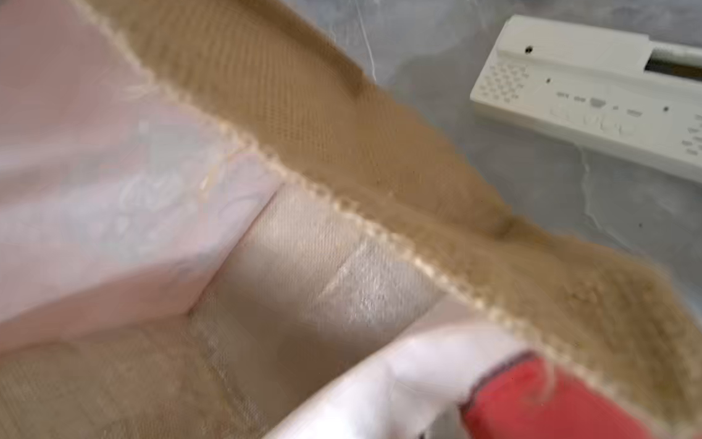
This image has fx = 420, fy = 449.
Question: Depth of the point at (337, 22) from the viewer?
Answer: 40.2 centimetres.

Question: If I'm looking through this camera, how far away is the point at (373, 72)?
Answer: 36.6 centimetres.

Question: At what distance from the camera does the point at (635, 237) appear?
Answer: 23.7 centimetres.

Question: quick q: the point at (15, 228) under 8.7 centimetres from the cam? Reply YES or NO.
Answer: NO.

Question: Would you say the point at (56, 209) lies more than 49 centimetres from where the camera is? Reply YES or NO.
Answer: NO.

